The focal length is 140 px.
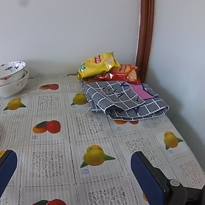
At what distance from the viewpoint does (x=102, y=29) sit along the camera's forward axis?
25.27 inches

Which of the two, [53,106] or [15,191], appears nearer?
[15,191]

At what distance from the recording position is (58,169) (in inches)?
11.27

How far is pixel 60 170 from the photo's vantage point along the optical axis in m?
0.286

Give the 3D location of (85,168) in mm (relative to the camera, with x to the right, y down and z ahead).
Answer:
(-36, 150, 301)

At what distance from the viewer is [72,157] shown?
32.2cm

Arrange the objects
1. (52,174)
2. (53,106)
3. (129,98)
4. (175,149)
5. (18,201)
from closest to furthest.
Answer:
(18,201) → (52,174) → (175,149) → (53,106) → (129,98)

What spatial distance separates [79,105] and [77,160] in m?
0.216

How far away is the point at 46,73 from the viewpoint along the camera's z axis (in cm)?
66.7

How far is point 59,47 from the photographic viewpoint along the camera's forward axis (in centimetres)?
62.4

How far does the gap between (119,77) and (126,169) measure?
39.6cm

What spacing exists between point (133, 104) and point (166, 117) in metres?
0.139

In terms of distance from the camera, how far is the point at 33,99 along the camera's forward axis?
47.8 cm

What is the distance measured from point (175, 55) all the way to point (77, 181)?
1.999ft

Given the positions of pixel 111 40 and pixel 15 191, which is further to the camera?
pixel 111 40

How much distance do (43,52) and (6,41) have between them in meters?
0.195

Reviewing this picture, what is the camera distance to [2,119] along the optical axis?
0.384m

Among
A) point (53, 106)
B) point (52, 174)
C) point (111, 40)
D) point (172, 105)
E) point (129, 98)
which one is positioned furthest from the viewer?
point (111, 40)

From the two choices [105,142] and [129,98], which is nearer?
[105,142]

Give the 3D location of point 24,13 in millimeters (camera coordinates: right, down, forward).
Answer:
(-321, -413, 475)

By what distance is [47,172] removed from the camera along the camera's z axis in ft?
0.897

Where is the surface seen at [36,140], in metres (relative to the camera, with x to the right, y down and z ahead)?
(-0.177, 0.103, 0.345)

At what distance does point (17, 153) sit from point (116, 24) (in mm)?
697
